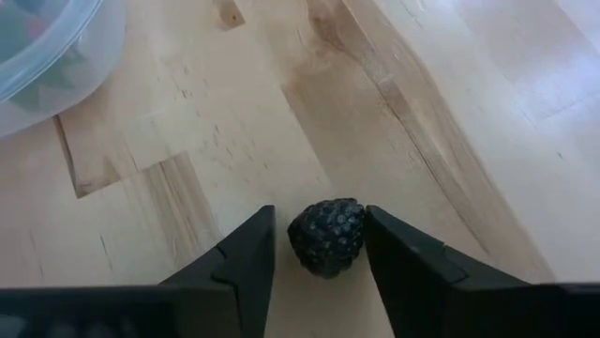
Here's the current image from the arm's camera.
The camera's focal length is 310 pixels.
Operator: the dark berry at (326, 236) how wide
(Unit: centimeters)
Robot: approximately 2.5 cm
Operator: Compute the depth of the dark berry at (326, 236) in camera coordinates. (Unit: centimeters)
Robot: approximately 9.8 cm
